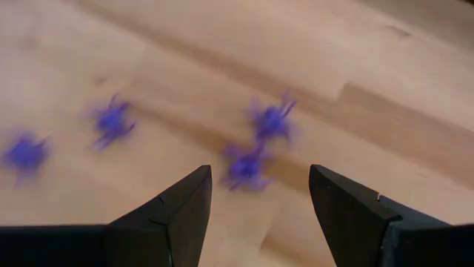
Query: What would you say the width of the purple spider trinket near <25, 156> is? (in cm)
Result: About 2 cm.
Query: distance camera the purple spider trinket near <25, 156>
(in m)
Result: About 0.14 m.
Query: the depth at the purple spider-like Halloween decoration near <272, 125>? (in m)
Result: About 0.14 m.
